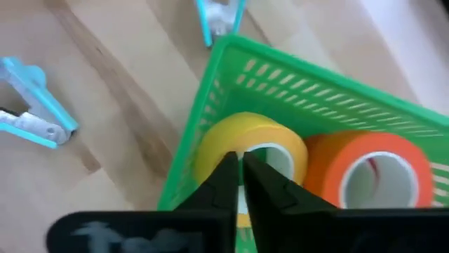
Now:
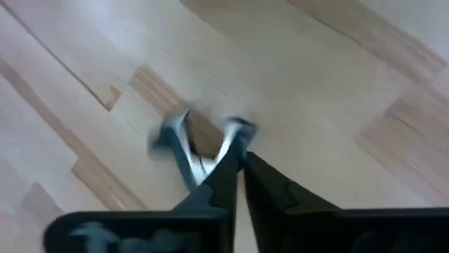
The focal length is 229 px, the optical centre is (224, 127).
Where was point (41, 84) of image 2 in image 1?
out of view
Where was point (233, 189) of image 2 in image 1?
on the gripper
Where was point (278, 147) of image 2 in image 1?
out of view
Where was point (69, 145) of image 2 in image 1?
out of view
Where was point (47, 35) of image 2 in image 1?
out of view
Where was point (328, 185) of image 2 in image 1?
out of view
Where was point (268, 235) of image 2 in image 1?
on the gripper
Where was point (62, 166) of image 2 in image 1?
out of view
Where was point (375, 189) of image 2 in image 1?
out of view
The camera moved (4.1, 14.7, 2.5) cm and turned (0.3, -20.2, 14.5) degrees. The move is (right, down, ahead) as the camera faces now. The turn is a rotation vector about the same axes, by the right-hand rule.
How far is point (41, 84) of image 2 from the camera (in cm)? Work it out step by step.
Same point in image 1: out of view, so can't triangulate
Depth by eye ≈ 17.5 cm
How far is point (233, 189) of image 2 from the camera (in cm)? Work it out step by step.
Same point in image 1: it moves with the camera, so can't triangulate
Depth by eye ≈ 7.0 cm
